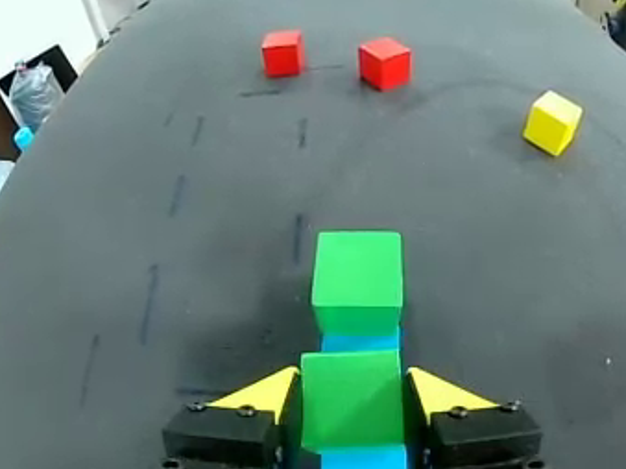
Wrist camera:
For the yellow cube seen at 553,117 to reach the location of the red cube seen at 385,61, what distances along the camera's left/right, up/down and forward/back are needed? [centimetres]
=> left: 11.1, up: 5.1 and forward: 4.5
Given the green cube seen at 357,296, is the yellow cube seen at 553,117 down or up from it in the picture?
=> up
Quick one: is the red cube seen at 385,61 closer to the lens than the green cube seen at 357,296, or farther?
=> farther
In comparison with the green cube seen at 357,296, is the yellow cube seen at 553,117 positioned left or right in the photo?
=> right
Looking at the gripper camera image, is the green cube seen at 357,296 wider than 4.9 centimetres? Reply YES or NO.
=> NO
